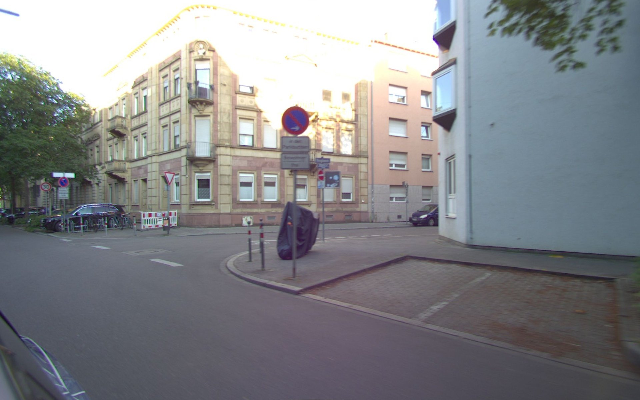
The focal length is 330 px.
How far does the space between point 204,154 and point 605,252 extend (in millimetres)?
19738

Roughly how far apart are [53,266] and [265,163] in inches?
608

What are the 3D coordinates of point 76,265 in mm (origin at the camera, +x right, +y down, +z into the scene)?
(-6025, 1623, 8394)

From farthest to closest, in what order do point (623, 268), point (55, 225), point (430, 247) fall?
point (55, 225) → point (430, 247) → point (623, 268)

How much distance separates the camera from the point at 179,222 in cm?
2164

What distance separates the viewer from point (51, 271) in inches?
298

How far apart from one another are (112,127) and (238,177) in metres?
14.6

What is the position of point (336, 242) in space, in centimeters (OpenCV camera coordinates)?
(85, 167, 1297)

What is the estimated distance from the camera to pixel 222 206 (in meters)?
21.2

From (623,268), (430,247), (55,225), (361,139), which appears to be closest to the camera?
(623,268)

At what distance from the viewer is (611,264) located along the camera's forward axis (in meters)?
7.30

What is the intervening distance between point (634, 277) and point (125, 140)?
104 ft

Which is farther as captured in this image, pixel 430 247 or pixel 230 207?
pixel 230 207

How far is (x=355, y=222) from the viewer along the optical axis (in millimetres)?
25598

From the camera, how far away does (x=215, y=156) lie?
21.2 metres

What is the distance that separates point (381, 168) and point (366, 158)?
5.37 ft

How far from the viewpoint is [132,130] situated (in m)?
27.5

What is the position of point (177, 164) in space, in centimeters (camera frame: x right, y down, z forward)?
(-927, -224, 2245)

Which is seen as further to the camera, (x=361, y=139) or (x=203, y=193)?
(x=361, y=139)

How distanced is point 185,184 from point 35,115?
60.7ft

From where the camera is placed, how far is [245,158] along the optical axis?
72.5ft

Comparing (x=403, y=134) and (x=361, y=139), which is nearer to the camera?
(x=361, y=139)

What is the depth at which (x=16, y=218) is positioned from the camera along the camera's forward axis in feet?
104
